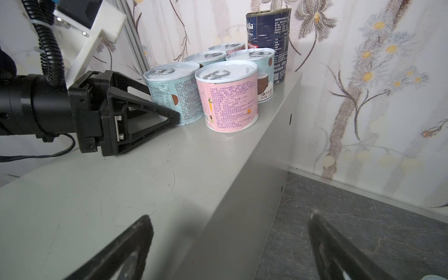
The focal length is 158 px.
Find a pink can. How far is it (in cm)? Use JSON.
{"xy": [226, 97], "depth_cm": 17.1}
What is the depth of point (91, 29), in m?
0.153
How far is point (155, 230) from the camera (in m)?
0.112
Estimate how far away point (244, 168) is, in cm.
15.5
